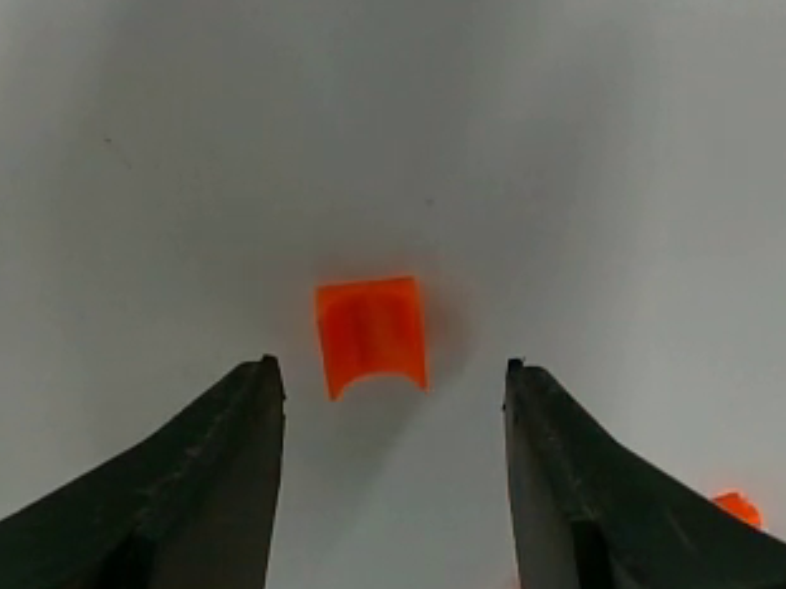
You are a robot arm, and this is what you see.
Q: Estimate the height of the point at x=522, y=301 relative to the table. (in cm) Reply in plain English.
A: It's 0.0cm up.
